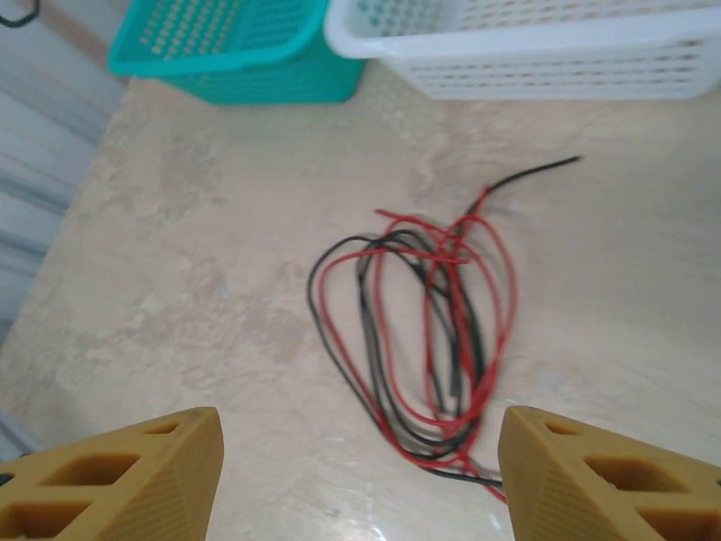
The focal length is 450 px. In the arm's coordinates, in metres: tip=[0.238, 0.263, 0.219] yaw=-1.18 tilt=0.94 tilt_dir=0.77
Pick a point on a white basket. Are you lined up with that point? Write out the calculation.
White basket: pixel (459, 50)
Going straight down, the gripper lands at: (516, 439)
Gap right in the image ≈ 0.010 m (measured parallel to the ground, though from here the point appears left of the landing spot)
Gap up in the image ≈ 0.198 m
Image right, in the arm's axes = (cos(yaw), sin(yaw)) = (cos(-1.18), sin(-1.18)) = (0.381, -0.925)
Image up, in the arm's axes = (-sin(yaw), cos(yaw)) = (0.925, 0.381)
Move = gap right × image right + gap up × image up = 0.010 × (0.381, -0.925) + 0.198 × (0.925, 0.381) = (0.187, 0.066) m
Goal = tip + move = (0.238, 0.263) + (0.187, 0.066) = (0.425, 0.329) m
Distance to move = √(0.187² + 0.066²) = 0.198 m
Lined up (within 0.02 m)? 0.198 ≥ 0.02, so no
